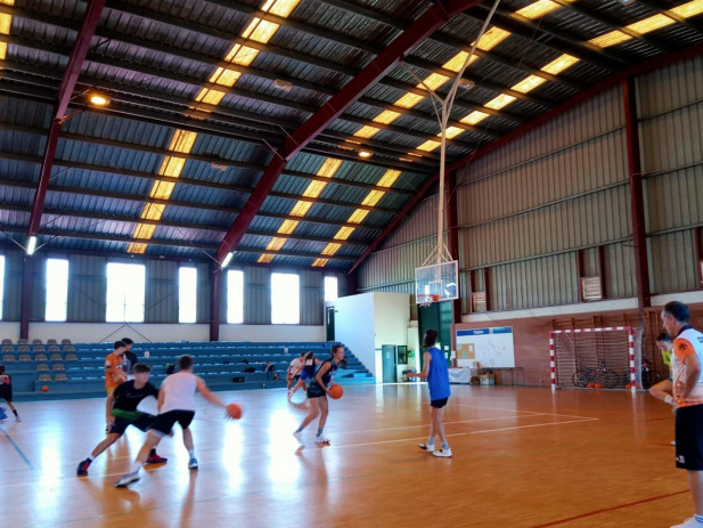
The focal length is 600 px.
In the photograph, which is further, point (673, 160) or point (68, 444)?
point (673, 160)

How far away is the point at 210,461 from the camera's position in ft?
30.7

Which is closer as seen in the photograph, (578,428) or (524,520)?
(524,520)

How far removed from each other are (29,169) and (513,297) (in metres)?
23.6

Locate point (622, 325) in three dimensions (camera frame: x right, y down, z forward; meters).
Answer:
(11.37, 2.58, 25.17)

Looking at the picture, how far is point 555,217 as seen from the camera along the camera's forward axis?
2851 cm

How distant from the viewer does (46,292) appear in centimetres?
3238

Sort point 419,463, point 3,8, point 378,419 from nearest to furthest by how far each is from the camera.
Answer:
point 419,463 → point 378,419 → point 3,8

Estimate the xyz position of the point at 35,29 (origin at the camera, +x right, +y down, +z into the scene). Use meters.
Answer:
(-10.32, -7.68, 19.96)

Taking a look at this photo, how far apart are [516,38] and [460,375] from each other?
678 inches

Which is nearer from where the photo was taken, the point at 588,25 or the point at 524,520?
the point at 524,520

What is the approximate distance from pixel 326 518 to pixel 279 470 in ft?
8.86

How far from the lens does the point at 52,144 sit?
80.1 feet

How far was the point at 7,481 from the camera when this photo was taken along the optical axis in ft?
26.4

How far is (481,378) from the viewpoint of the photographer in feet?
102

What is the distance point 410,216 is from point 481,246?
242 inches

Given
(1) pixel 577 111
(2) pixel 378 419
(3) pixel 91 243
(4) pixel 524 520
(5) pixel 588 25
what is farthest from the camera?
(3) pixel 91 243

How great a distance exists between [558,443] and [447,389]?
2.51 meters

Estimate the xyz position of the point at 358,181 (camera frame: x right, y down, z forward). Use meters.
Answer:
(0.39, -4.56, 33.65)

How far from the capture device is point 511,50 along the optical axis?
23.6 metres

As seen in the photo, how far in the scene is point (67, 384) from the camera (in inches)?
1085

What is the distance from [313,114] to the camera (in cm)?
2620

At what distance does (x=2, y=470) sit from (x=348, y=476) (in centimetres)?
515
